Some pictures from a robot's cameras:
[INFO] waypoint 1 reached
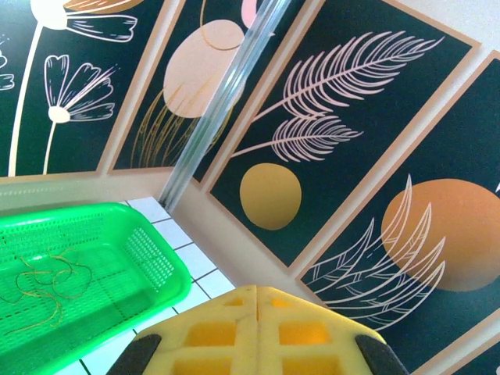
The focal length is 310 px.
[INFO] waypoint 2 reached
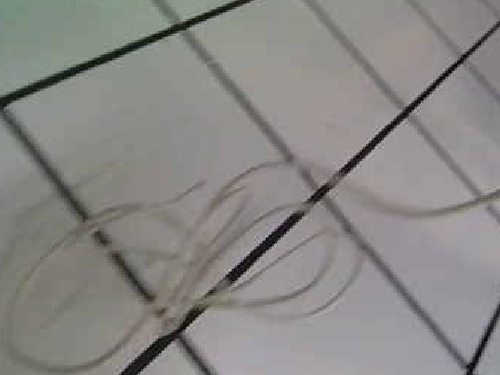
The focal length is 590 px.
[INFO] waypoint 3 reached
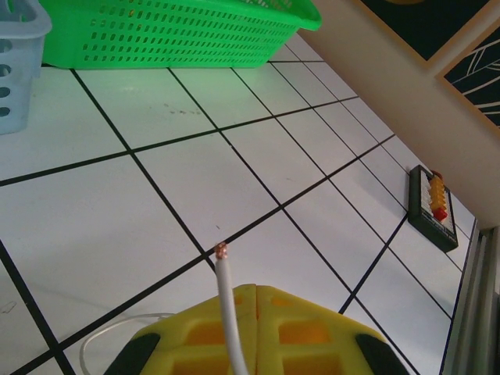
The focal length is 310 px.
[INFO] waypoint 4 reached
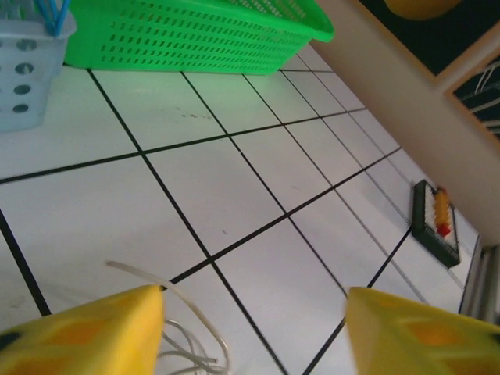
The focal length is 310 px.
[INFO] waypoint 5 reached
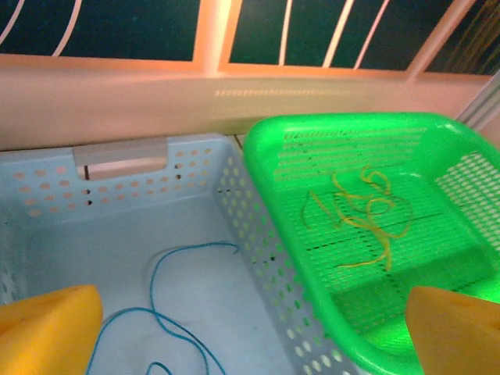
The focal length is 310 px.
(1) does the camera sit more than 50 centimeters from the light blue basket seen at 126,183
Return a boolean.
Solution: false
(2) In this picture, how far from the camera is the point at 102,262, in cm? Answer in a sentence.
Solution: I'd say 28.3 centimeters.
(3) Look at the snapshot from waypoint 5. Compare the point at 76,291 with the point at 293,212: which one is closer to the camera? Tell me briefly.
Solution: Looks like the point at 76,291.
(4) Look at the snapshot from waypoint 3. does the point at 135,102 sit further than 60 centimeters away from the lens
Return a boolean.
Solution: false
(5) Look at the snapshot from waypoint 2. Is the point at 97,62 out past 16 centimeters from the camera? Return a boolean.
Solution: true
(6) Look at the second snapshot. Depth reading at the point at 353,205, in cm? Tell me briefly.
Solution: 27.5 centimeters or so.
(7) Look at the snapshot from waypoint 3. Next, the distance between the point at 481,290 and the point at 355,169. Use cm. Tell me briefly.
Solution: Looks like 22.7 centimeters.
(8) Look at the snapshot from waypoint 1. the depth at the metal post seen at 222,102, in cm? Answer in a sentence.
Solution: That's 82.4 centimeters.
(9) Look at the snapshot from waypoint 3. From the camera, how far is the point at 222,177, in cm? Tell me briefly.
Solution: 27.5 centimeters, roughly.
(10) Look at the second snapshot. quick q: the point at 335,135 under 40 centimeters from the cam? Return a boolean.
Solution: true
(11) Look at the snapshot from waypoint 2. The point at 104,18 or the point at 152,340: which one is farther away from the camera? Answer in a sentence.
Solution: It would be the point at 104,18.
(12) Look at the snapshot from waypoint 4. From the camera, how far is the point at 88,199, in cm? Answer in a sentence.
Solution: It's roughly 19.8 centimeters from the lens.
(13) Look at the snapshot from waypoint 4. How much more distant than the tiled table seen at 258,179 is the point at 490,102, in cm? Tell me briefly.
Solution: 23.4 centimeters.
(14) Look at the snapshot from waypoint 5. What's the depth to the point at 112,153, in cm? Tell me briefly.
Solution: Roughly 26.9 centimeters.
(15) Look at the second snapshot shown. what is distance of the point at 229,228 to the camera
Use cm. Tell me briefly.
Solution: About 23.1 centimeters from the camera.
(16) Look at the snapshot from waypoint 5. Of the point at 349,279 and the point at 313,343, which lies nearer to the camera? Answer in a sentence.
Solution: The point at 313,343 is in front.
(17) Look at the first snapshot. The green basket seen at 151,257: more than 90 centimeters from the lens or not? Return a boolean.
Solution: false
